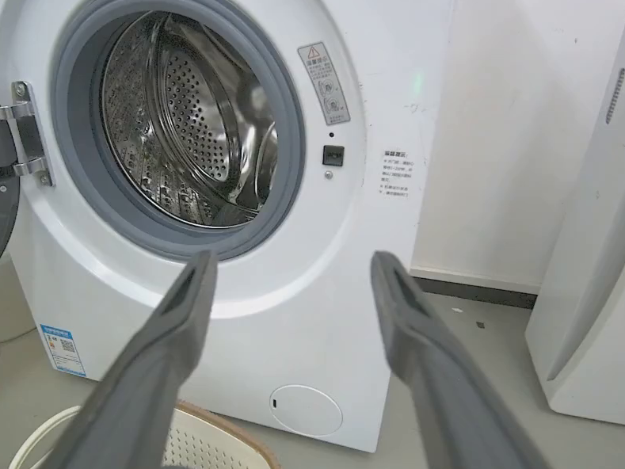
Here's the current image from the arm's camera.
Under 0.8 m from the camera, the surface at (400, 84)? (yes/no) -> Yes
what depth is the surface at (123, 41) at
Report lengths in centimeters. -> 49.5 cm
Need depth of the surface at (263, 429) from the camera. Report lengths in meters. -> 0.647 m
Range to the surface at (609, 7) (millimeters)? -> 710 mm
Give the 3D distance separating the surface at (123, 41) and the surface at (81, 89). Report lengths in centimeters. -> 8.4 cm
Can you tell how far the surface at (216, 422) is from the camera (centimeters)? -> 49.8 cm
